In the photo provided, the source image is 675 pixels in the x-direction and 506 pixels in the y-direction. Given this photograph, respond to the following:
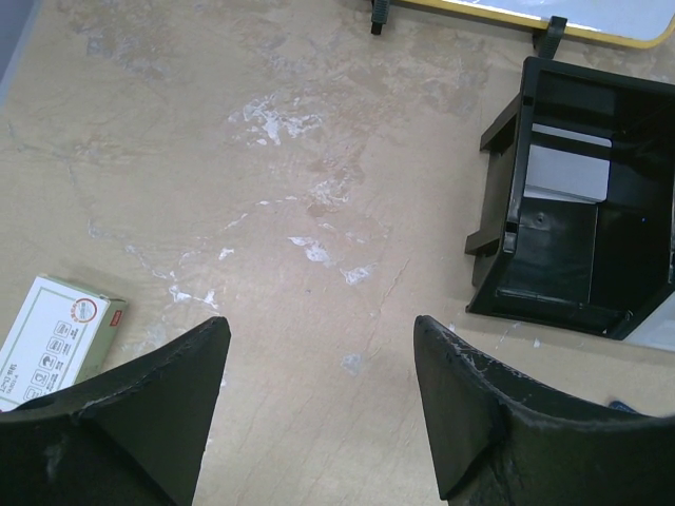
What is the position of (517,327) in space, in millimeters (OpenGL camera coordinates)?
(142, -58, -333)

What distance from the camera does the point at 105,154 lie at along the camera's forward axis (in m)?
0.34

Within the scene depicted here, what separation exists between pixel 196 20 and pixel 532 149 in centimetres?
31.0

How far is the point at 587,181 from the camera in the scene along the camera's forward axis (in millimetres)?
340

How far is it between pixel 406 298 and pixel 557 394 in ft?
0.83

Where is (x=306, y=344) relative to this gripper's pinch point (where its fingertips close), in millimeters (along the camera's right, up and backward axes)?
(-21, -44, -177)

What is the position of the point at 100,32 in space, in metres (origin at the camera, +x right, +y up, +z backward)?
(-0.211, 0.195, -0.353)

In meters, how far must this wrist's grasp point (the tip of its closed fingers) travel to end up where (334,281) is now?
0.18

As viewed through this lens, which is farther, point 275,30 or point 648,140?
point 275,30

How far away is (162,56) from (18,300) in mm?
234

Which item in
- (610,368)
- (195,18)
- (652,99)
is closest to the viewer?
(652,99)

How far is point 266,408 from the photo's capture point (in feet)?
1.04

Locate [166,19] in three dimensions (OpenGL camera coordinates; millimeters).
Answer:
(-155, 208, -356)

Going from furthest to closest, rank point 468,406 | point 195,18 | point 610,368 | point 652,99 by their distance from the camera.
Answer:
1. point 195,18
2. point 610,368
3. point 652,99
4. point 468,406

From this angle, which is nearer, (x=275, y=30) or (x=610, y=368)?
(x=610, y=368)

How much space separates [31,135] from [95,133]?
0.173ft

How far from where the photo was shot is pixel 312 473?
1.025 feet

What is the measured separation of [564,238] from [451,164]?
113 mm

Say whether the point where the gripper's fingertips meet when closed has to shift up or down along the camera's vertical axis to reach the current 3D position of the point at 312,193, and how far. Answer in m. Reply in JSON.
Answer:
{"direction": "up", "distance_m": 0.077}

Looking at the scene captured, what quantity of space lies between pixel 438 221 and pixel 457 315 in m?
0.08

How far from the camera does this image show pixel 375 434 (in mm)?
318

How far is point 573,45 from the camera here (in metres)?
0.36

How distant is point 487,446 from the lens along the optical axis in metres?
0.08

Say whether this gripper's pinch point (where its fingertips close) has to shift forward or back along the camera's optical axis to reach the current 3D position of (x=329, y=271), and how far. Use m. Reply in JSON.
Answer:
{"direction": "forward", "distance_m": 0.185}

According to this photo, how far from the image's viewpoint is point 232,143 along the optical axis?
0.34m

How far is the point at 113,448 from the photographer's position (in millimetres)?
71

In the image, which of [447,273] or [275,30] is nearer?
[447,273]
